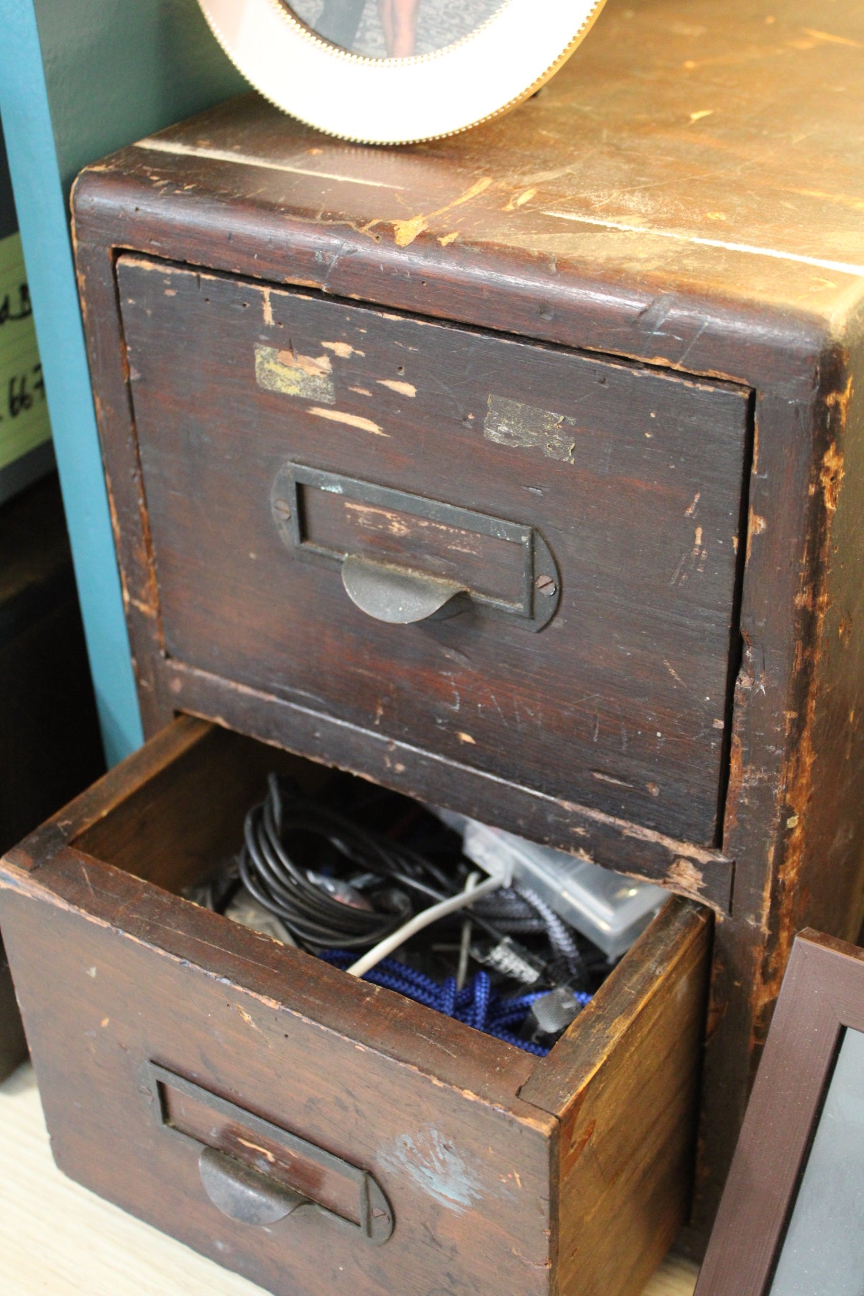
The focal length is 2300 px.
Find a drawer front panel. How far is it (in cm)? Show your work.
Location: (462, 453)
Edge pixels: (129, 366), (725, 682)
Size in pixels = sqrt((725 - 129)^2 + (682 - 366)^2) = 675 px
Real size ≈ 22.0 cm
Depth = focal length * real size / size in pixels = 2300 * 22.0 / 675 = 75.0 cm
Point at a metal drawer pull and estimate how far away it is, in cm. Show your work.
Location: (415, 551)
Edge pixels: (270, 504), (559, 598)
Size in pixels = sqrt((559 - 270)^2 + (598 - 504)^2) = 304 px
Real size ≈ 10.0 cm
Depth = focal length * real size / size in pixels = 2300 * 10.0 / 304 = 75.7 cm
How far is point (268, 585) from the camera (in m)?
0.805
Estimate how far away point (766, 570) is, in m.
0.694
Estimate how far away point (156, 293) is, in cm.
77.1
